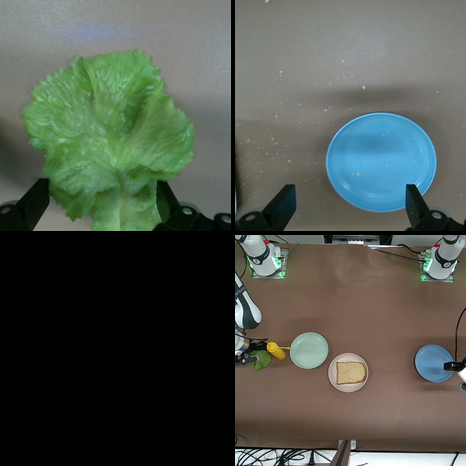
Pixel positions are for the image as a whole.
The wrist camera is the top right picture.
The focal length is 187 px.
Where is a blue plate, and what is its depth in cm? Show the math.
Pixel: (381, 161)
Opposite edges: (326, 162), (436, 162)
Size in pixels = 436 - 326 = 110 px
Real size ≈ 20.0 cm
Distance from the camera = focal length * real size / size in pixels = 187 * 20.0 / 110 = 34.0 cm
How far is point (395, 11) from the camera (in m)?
0.299
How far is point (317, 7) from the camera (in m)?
0.301
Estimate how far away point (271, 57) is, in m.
0.323
